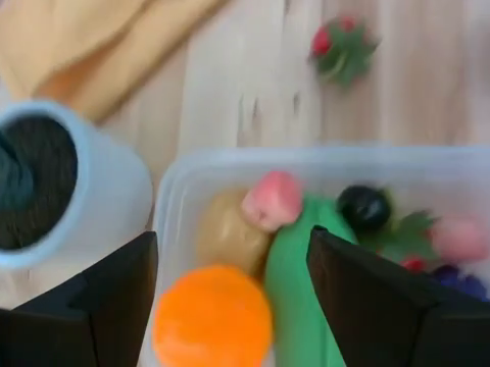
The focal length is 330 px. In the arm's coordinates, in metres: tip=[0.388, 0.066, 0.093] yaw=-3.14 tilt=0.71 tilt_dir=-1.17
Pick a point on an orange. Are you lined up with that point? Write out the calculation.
Orange: pixel (212, 314)
Where the gripper would land if lowered straight down: (259, 259)
Gap right in the picture: about -0.014 m
Gap up in the picture: about -0.024 m
Picture right, in the arm's axes = (cos(yaw), sin(yaw)) = (cos(-3.14), sin(-3.14)) = (-1.000, -0.002)
Picture up, in the arm's axes = (-sin(yaw), cos(yaw)) = (0.002, -1.000)
Move = gap right * picture right + gap up * picture up = -0.014 * (-1.000, -0.002) + (-0.024) * (0.002, -1.000) = (0.014, 0.024) m
Goal = tip + move = (0.388, 0.066) + (0.014, 0.024) = (0.402, 0.090) m
Length of the move = sqrt(0.014^2 + 0.024^2) = 0.028 m
Lined up (within 0.02 m)? 0.028 >= 0.02, so no
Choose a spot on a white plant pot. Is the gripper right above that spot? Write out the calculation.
White plant pot: pixel (104, 219)
Where the gripper would land if lowered straight down: (259, 259)
Gap right in the picture: about -0.084 m
Gap up in the picture: about 0.022 m
Picture right, in the arm's axes = (cos(yaw), sin(yaw)) = (cos(-3.14), sin(-3.14)) = (-1.000, -0.002)
Picture up, in the arm's axes = (-sin(yaw), cos(yaw)) = (0.002, -1.000)
Move = gap right * picture right + gap up * picture up = -0.084 * (-1.000, -0.002) + 0.022 * (0.002, -1.000) = (0.084, -0.022) m
Goal = tip + move = (0.388, 0.066) + (0.084, -0.022) = (0.472, 0.044) m
Length of the move = sqrt(0.084^2 + (-0.022)^2) = 0.087 m
Lined up (within 0.02 m)? 0.087 >= 0.02, so no
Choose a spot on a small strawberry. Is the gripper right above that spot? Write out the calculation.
Small strawberry: pixel (344, 45)
Where the gripper would land if lowered straight down: (259, 259)
Gap right in the picture: about 0.053 m
Gap up in the picture: about 0.116 m
Picture right, in the arm's axes = (cos(yaw), sin(yaw)) = (cos(-3.14), sin(-3.14)) = (-1.000, -0.002)
Picture up, in the arm's axes = (-sin(yaw), cos(yaw)) = (0.002, -1.000)
Move = gap right * picture right + gap up * picture up = 0.053 * (-1.000, -0.002) + 0.116 * (0.002, -1.000) = (-0.053, -0.116) m
Goal = tip + move = (0.388, 0.066) + (-0.053, -0.116) = (0.335, -0.050) m
Length of the move = sqrt((-0.053)^2 + (-0.116)^2) = 0.128 m
Lined up (within 0.02 m)? 0.128 >= 0.02, so no
